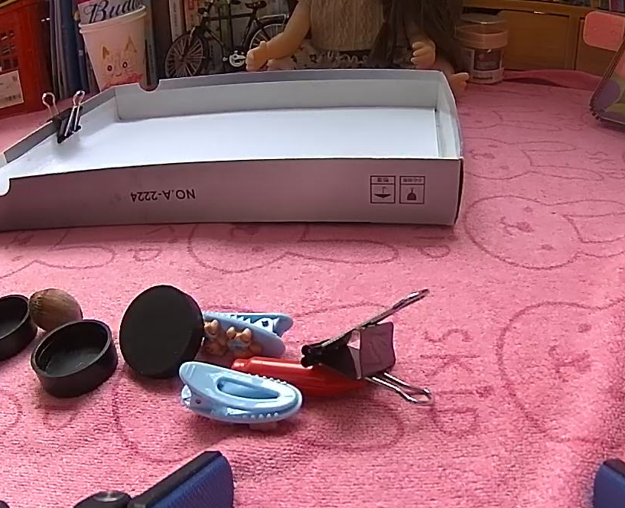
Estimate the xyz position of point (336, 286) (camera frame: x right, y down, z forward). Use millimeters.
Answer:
(10, 14, 242)

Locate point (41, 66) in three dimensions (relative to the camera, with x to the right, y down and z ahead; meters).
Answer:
(-0.349, -0.241, 0.639)

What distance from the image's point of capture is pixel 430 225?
0.929ft

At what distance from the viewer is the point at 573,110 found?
478mm

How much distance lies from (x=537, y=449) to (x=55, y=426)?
0.161 metres

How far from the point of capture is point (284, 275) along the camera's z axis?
25.2 centimetres

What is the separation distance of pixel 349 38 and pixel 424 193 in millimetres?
323

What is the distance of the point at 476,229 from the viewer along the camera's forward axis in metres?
0.277

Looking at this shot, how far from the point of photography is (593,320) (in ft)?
0.678

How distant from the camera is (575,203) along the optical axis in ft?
0.991

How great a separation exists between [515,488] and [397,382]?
0.173 ft

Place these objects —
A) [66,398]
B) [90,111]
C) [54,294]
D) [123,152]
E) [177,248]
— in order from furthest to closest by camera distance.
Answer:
[90,111] → [123,152] → [177,248] → [54,294] → [66,398]

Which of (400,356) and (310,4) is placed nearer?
(400,356)

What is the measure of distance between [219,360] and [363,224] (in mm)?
117

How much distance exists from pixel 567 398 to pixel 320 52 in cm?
46.9

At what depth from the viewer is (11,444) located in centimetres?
17.4

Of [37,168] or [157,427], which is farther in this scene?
[37,168]

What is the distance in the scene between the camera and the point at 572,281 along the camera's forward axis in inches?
9.14

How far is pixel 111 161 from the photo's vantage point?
40.4cm

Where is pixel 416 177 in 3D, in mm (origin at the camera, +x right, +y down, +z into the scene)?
(49, -37, 268)

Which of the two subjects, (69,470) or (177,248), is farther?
(177,248)

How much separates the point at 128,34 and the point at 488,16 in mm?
386

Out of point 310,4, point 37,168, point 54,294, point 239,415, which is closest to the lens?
point 239,415
